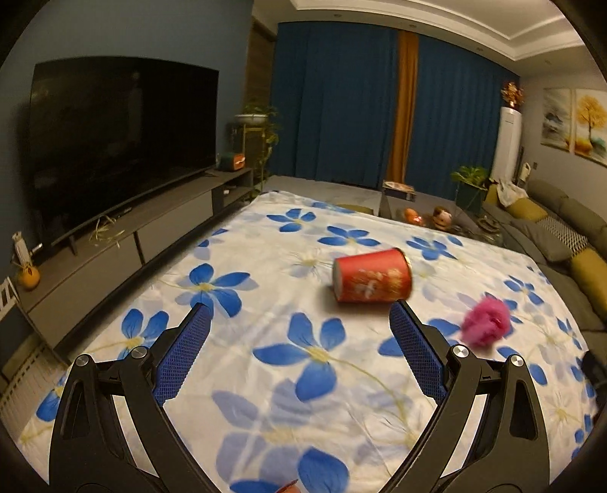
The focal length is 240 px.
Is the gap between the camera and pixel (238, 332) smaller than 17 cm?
no
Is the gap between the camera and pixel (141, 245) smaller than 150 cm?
yes
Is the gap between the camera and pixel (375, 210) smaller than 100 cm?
no
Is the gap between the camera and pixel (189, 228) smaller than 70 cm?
no
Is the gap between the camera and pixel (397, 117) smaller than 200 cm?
no
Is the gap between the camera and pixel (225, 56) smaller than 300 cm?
yes
